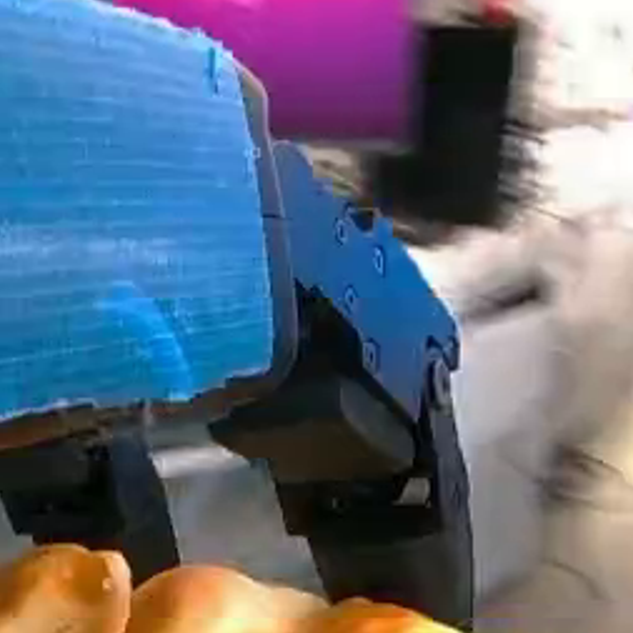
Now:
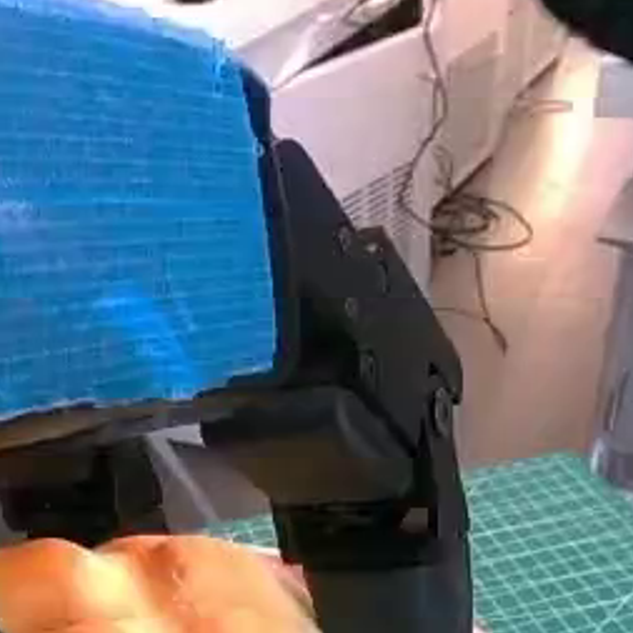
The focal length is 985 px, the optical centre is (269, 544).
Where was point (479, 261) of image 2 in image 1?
[584, 517]
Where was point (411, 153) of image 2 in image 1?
[527, 418]
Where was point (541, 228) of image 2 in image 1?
out of view
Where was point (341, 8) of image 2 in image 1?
[485, 286]
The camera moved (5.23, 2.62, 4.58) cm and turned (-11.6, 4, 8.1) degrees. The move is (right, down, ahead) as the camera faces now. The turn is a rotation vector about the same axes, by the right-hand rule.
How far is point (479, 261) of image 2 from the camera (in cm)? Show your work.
Same point in image 1: (584, 517)
Lens distortion: small
With the camera's turn undone = (584, 517) rotated by (11.6, -4, -8.1) degrees = (497, 276)
Disparity in x = 497 − 479 = 18 px
Pixels from centre = 497 − 269 = 228 px
Depth = (focal length × move right − pixels from centre × move ahead) ÷ disparity = (985 × 5.23 − 228 × 4.58) ÷ 18 = (5151.55 − 1044.24) ÷ 18 = 4107.31 ÷ 18 = 228.2 cm
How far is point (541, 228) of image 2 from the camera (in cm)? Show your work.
Same point in image 1: out of view, so can't triangulate
Estimated depth ≈ 240.7 cm
